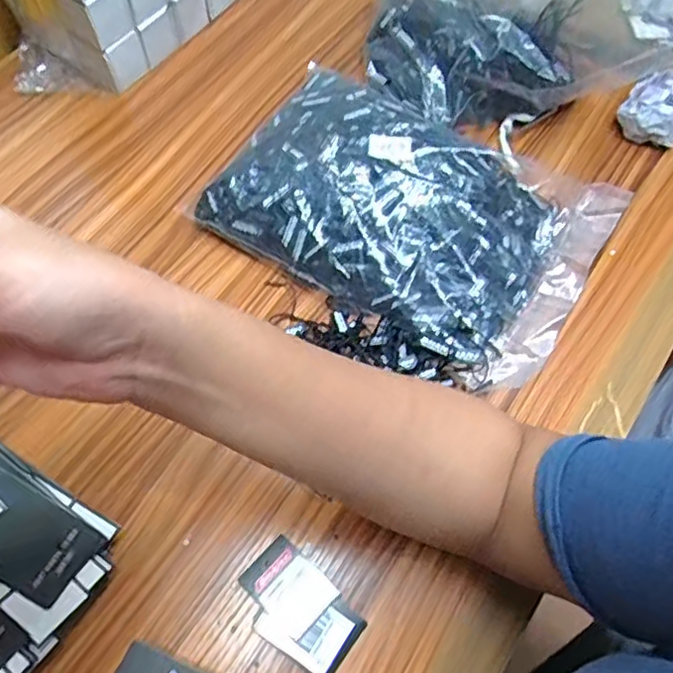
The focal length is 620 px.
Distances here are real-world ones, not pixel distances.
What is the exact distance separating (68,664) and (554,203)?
1.486ft

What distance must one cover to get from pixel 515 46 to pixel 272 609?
44.1 cm

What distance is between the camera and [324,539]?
0.39 meters

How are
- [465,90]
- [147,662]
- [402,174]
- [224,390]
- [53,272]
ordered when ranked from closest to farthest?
[53,272] < [224,390] < [147,662] < [402,174] < [465,90]

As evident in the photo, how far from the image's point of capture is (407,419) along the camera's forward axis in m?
0.29

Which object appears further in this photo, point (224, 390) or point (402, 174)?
point (402, 174)

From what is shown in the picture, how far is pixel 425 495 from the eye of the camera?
298 millimetres

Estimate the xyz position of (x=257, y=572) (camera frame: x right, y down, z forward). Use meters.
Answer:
(-0.049, 0.145, 0.374)

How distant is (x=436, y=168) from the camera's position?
453mm

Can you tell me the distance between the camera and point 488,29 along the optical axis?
1.616 ft

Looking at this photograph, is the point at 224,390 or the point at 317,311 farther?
the point at 317,311

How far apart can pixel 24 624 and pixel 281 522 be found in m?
0.15

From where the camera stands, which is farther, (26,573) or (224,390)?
(26,573)

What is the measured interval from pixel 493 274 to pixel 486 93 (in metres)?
0.18

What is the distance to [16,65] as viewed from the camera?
559mm

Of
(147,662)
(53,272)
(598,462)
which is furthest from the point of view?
(147,662)

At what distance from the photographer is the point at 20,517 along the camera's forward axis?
355mm

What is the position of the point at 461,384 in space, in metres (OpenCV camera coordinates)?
(0.086, 0.033, 0.425)

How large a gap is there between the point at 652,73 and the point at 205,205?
37.0cm

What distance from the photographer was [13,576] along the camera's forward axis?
346 millimetres

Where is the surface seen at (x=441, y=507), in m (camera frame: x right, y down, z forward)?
(0.052, 0.085, 0.303)

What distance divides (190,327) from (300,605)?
0.705ft

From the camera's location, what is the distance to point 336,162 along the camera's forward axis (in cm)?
45.2
